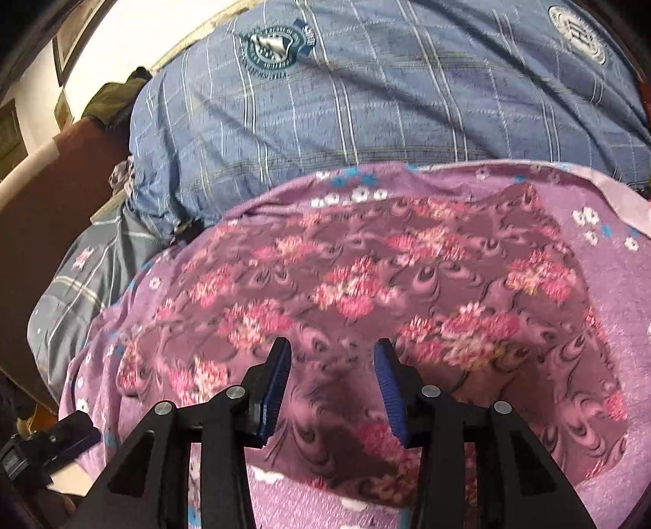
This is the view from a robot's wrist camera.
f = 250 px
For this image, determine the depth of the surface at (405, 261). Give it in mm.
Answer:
202mm
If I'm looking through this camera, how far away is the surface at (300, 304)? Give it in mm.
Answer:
195mm
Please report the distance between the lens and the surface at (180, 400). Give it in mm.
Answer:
146mm
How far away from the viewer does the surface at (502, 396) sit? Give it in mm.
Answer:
92mm
